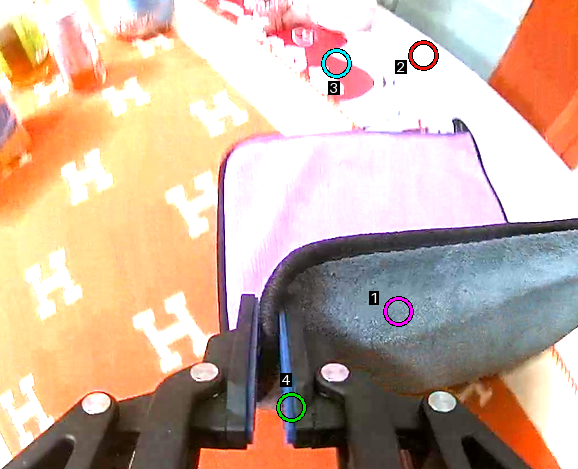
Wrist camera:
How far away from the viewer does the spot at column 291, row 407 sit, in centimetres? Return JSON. {"result_cm": 7.2}
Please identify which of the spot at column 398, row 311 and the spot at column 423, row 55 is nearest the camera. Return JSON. {"result": "spot at column 398, row 311"}
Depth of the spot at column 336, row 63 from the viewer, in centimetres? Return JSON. {"result_cm": 39.5}
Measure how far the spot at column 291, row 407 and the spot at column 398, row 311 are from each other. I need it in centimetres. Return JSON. {"result_cm": 8.4}
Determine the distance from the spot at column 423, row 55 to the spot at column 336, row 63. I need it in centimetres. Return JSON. {"result_cm": 15.2}
